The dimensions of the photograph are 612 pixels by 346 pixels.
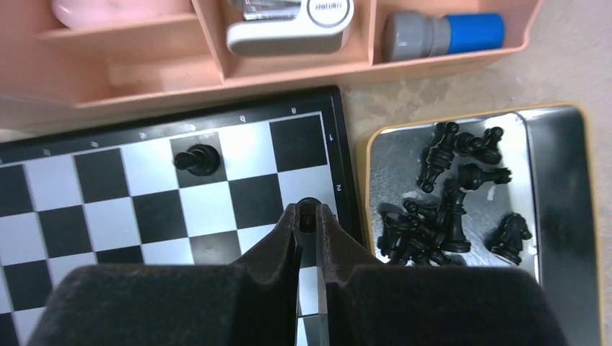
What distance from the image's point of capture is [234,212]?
197 millimetres

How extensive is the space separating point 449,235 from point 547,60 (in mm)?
132

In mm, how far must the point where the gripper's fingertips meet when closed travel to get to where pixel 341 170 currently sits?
53

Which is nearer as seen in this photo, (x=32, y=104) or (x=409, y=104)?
(x=32, y=104)

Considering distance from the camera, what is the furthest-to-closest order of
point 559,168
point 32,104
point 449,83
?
point 449,83, point 559,168, point 32,104

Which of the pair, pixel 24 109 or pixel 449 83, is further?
pixel 449 83

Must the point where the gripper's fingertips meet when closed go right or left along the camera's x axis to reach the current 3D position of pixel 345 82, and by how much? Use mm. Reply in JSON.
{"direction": "right", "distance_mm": 22}

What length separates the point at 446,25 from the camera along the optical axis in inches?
6.85

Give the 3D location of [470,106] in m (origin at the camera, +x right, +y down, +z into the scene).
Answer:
(0.105, -0.048, 0.206)

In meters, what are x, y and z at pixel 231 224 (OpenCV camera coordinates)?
(-0.051, 0.029, 0.198)

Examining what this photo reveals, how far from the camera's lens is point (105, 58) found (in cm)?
17.7

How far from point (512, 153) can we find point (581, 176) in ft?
0.144

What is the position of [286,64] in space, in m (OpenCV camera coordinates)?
(-0.014, -0.064, 0.175)

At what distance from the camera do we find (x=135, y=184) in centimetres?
19.6

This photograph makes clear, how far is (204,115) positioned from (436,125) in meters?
0.148

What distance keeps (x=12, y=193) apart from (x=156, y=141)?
100 millimetres

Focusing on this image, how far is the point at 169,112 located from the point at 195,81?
0.084 feet

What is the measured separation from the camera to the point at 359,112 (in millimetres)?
207

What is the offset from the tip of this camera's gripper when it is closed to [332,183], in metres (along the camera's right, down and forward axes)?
(0.014, -0.012, 0.046)

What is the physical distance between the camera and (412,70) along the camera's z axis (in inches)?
7.01

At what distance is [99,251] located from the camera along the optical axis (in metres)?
0.200

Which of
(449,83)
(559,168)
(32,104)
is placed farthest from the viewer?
(449,83)

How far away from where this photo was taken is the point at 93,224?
0.199m

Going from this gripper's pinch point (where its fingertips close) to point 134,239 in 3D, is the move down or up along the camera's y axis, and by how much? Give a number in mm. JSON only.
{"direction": "down", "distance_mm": 24}

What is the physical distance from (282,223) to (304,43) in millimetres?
96

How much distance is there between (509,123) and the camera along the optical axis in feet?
0.667

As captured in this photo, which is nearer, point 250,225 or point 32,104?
point 32,104
